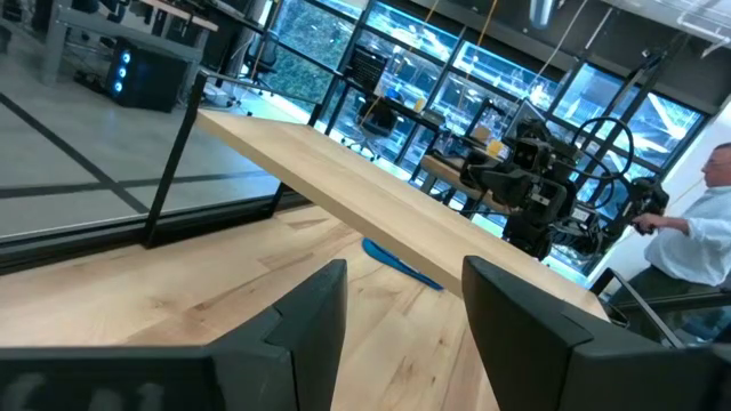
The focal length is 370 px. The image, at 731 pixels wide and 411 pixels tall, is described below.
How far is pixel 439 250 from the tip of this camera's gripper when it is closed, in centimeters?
18.1

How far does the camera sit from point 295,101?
13.646ft

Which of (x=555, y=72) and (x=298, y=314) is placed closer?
(x=298, y=314)

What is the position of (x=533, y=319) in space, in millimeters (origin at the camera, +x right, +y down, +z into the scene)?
(30, 20, 67)

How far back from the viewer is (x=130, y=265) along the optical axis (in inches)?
12.77

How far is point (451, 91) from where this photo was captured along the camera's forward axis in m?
3.611

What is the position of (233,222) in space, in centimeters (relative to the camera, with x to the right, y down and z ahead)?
(-17.0, 1.6, 46.4)

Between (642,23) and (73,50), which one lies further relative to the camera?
(642,23)

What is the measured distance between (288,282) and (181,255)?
0.114 meters

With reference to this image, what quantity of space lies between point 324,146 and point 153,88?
288.5cm

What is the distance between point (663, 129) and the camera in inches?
135.49

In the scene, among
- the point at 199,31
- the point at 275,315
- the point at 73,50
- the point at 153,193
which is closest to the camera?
the point at 275,315

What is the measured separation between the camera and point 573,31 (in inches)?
136.49

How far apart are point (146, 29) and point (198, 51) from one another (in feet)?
1.289

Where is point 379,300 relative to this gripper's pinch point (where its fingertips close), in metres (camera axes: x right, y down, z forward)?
(0.004, 0.098, 0.363)

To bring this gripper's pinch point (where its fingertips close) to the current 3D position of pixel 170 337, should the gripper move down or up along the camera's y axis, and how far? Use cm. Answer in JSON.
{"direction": "down", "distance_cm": 7.8}

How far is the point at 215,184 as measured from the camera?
2203 mm

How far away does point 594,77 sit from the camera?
349.2 cm

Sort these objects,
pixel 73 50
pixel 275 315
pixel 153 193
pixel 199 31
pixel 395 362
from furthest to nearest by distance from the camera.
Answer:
pixel 199 31, pixel 73 50, pixel 153 193, pixel 395 362, pixel 275 315

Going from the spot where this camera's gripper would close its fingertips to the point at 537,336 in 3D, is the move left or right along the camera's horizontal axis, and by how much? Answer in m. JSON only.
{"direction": "right", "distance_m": 0.020}

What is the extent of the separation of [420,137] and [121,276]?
3.369 meters

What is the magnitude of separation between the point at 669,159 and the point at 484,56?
1.986 meters

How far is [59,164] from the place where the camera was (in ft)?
5.560

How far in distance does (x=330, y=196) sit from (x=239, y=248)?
0.198 metres

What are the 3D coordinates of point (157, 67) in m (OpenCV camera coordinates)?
(-1.545, -1.031, 2.676)

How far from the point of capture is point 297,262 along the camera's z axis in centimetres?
46.2

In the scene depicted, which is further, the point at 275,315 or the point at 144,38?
the point at 144,38
